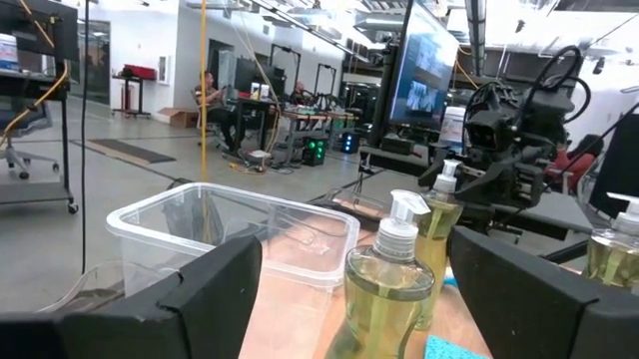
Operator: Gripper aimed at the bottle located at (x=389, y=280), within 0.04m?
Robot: No.
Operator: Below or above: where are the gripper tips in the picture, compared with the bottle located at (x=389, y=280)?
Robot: Above.
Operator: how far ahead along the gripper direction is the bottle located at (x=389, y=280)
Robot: 0.075m.
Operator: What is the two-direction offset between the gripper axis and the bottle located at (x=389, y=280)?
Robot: Right by 0.033m / down by 0.073m.
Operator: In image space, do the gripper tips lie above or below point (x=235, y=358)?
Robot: Above.
